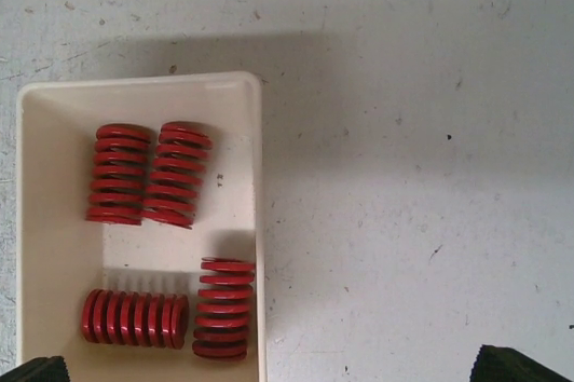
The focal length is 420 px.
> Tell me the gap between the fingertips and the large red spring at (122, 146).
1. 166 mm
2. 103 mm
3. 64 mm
1.
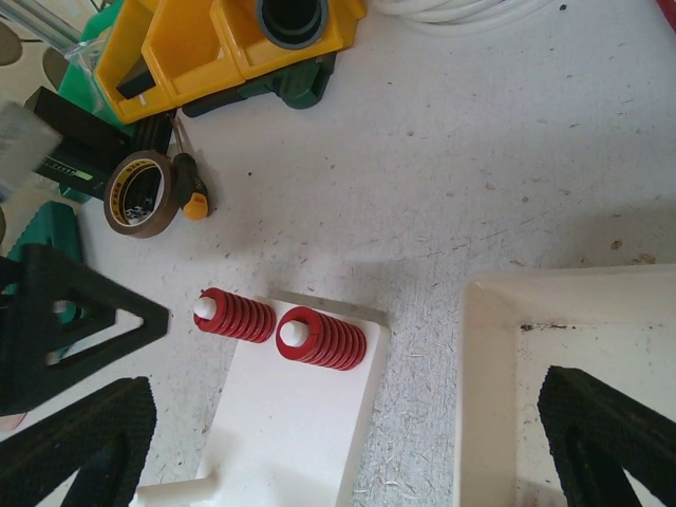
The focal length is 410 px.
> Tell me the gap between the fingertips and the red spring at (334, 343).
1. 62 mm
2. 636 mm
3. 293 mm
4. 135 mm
4.
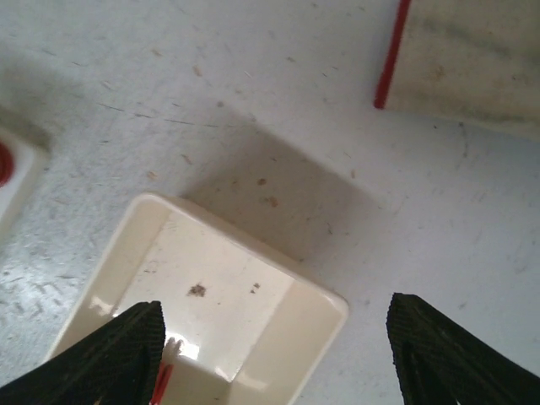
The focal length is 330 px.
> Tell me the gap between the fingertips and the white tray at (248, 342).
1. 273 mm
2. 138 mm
2.
